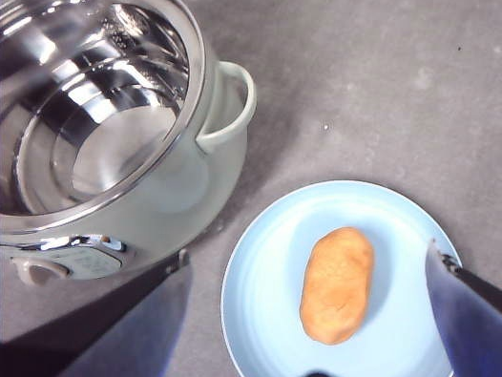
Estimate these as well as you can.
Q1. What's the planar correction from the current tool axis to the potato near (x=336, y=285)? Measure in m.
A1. 0.019 m to the right / 0.118 m down

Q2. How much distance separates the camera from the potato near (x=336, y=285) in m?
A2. Roughly 0.321 m

